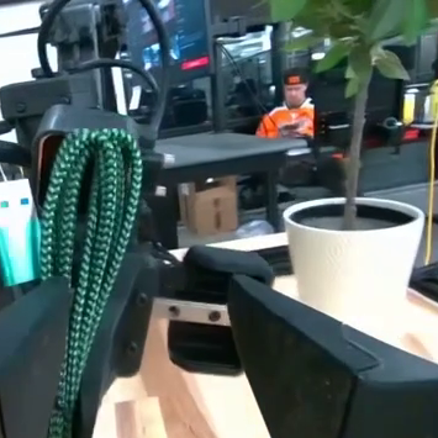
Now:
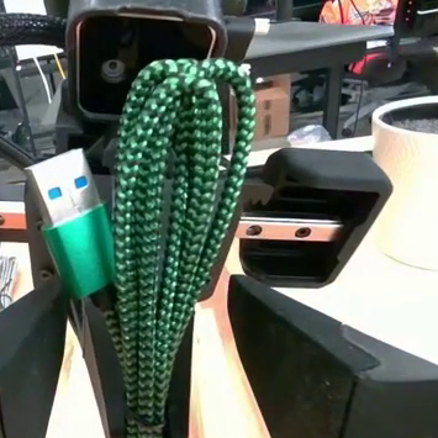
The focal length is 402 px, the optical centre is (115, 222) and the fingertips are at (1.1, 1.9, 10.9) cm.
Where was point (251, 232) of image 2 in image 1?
[171, 314]
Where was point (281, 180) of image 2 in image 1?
[194, 272]
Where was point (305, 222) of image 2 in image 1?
[215, 307]
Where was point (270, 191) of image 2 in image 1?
[186, 279]
